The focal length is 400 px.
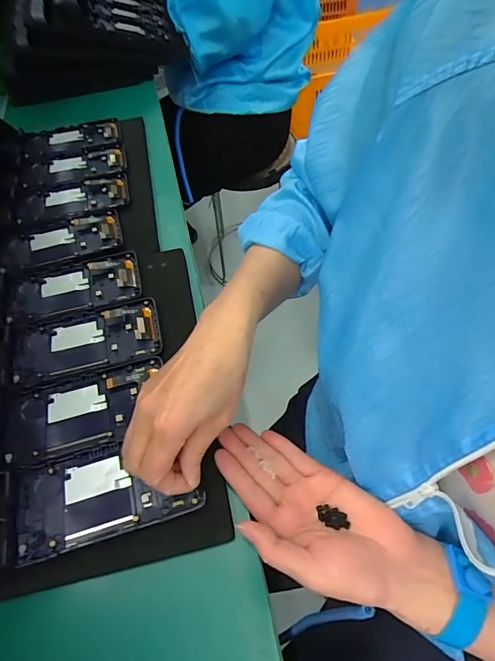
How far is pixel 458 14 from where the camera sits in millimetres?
206

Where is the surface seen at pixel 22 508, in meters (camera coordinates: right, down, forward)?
(-0.195, 0.154, 0.344)

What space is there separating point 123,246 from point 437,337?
0.390 metres

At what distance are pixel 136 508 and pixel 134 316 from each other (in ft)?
0.657

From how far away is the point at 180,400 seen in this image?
0.971ft

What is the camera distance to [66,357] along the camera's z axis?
42.3cm

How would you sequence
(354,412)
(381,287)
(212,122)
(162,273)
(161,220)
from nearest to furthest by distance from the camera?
(381,287)
(354,412)
(162,273)
(161,220)
(212,122)

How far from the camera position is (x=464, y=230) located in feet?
0.778

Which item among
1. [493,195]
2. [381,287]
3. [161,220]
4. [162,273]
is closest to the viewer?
[493,195]

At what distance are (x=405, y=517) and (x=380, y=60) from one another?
13.46 inches

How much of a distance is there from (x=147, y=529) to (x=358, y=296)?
0.255m

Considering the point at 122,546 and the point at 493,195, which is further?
the point at 122,546

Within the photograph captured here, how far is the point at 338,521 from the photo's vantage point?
31.8cm

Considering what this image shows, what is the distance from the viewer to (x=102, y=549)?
32.2 centimetres

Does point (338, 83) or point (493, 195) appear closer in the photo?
point (493, 195)

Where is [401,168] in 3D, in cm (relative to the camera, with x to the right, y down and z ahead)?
(9.5, -10.0, 24.5)

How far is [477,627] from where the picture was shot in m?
0.274

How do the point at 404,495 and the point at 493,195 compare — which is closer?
the point at 493,195

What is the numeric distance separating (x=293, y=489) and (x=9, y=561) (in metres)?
0.231

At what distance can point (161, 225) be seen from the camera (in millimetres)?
554

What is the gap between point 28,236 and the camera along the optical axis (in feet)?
1.704

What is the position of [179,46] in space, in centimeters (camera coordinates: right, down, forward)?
(-13.0, -53.9, 75.6)

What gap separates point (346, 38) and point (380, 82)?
65.93 inches
